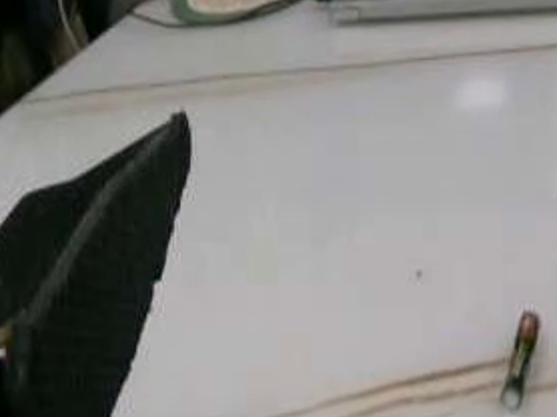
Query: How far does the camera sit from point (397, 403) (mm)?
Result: About 319 mm.
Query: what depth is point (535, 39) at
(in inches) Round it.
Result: Looks like 21 in.
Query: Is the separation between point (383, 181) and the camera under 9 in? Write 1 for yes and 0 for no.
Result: 0
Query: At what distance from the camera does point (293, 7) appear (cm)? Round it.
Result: 74 cm or so.
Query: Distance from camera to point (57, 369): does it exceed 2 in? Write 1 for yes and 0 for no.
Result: 1
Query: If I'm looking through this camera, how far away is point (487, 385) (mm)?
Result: Point (487, 385) sits about 310 mm away.
